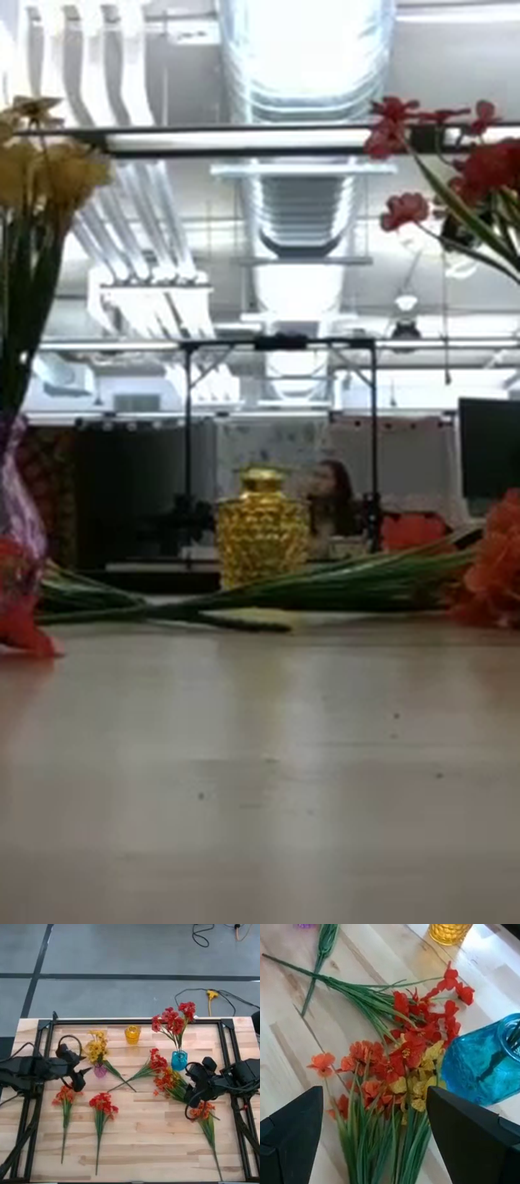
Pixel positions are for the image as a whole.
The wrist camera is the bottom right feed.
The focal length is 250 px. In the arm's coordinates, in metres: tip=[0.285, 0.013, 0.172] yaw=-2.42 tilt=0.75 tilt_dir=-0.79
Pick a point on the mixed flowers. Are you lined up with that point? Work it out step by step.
Mixed flowers: pixel (392, 1085)
Spot straight below the gripper: (376, 1132)
Offset right in the image: about 0.018 m
Offset up in the image: about 0.046 m
Image right, in the arm's axes = (cos(yaw), sin(yaw)) = (cos(-2.42), sin(-2.42)) = (-0.751, -0.661)
Image up, in the arm's axes = (-sin(yaw), cos(yaw)) = (0.661, -0.751)
Move = offset right * image right + offset up * image up = 0.018 * (-0.751, -0.661) + 0.046 * (0.661, -0.751) = (0.017, -0.046) m
Target = tip + move = (0.285, 0.013) + (0.017, -0.046) = (0.302, -0.033) m
Length of the move = sqrt(0.017^2 + (-0.046)^2) = 0.049 m
Lined up (within 0.02 m)? 0.049 >= 0.02, so no
